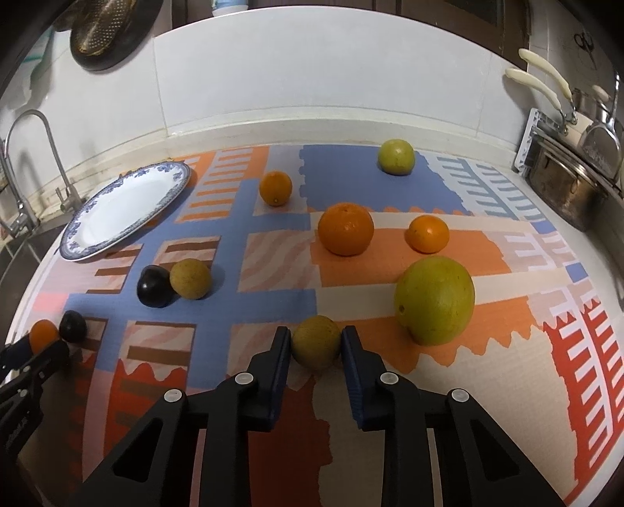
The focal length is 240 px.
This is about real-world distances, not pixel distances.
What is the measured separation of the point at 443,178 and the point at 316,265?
0.799 ft

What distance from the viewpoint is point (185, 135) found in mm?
316

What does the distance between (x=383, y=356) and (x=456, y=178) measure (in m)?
0.296

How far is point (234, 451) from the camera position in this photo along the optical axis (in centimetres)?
4.3

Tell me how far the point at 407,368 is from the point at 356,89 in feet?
1.262

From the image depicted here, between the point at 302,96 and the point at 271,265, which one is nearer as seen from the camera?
the point at 271,265

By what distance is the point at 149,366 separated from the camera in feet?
0.375

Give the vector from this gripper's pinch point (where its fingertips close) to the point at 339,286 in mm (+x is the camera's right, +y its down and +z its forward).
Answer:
(15, -25, 30)

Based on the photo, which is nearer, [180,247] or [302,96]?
[180,247]

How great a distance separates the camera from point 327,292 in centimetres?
15.6

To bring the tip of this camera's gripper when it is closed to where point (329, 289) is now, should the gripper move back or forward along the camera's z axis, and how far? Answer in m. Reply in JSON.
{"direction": "forward", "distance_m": 0.029}

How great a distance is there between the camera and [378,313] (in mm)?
145

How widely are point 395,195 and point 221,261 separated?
0.617ft

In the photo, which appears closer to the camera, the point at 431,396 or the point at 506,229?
the point at 431,396

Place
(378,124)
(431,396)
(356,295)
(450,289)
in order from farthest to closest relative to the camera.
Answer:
(378,124) > (356,295) > (450,289) > (431,396)

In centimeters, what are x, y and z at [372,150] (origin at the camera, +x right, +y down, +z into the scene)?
(8.6, -17.8, 32.7)

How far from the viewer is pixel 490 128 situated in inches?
12.96

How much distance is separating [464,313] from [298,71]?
1.239 feet

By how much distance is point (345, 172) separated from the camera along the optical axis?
0.901 feet

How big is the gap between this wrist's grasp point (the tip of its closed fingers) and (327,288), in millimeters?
38

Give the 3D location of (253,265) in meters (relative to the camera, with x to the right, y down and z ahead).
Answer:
(-0.045, -0.002, 0.171)

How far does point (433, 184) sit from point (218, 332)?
0.952 feet

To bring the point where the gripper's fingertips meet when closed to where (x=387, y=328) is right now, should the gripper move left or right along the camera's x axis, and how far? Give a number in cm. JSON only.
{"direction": "right", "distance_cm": 4.3}

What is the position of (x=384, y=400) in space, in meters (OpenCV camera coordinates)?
(0.022, 0.043, 0.067)

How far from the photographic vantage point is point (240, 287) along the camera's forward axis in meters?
0.158

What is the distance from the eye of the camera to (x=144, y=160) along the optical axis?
0.328 m

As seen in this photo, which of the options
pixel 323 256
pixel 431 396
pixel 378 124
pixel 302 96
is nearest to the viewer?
pixel 431 396
